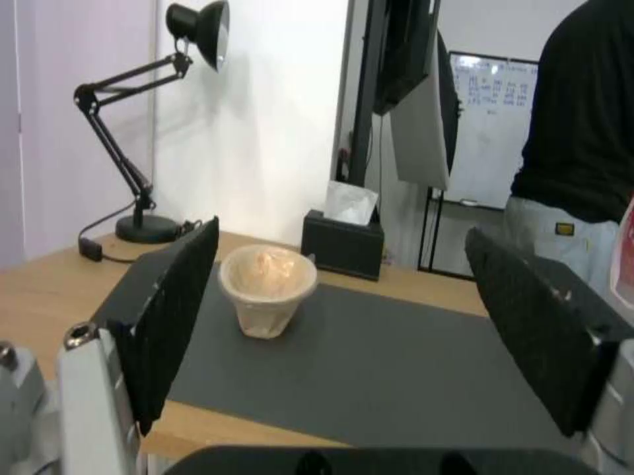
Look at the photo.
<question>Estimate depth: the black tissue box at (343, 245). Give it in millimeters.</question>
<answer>773 mm</answer>
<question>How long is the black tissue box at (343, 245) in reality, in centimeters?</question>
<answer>19.4 cm</answer>
